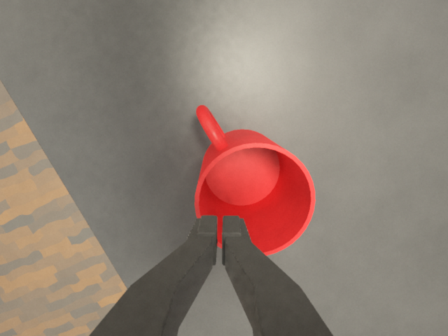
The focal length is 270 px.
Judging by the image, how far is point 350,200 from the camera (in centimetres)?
30.8

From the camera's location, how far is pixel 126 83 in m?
0.271

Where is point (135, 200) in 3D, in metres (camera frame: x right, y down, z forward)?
(-0.098, 0.036, 0.300)

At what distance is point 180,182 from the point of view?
0.297m

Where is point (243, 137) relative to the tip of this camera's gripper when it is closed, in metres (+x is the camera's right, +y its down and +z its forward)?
(0.018, -0.054, 0.093)

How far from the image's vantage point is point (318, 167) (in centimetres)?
29.8

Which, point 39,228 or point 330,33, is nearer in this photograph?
point 330,33

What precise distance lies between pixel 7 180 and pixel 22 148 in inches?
6.95

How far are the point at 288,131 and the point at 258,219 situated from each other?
10.0 cm

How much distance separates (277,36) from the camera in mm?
265

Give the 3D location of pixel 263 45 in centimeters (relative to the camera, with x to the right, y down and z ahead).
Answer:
(3.9, -12.2, 26.7)

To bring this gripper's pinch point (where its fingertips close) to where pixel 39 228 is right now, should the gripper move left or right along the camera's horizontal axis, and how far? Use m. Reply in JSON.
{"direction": "left", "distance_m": 0.897}

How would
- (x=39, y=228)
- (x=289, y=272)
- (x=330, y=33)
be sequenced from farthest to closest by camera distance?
(x=39, y=228), (x=289, y=272), (x=330, y=33)

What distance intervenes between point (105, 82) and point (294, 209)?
22.1 centimetres

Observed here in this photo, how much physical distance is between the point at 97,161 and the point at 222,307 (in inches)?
9.13

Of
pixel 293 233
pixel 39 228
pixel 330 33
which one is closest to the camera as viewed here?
pixel 293 233

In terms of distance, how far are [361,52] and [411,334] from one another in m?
0.364

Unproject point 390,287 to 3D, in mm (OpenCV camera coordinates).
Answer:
(210, 151, 337)

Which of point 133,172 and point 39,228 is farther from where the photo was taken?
point 39,228

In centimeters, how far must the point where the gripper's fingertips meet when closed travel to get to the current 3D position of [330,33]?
24.0

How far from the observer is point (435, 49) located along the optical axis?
0.272 meters

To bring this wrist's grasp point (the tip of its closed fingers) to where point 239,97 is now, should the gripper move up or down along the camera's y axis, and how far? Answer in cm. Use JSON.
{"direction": "up", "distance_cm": 10.2}

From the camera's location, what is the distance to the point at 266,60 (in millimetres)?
270

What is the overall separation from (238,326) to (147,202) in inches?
7.88

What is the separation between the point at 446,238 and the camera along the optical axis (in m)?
0.323

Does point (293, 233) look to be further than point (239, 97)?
No

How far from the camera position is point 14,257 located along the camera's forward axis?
52.45 inches
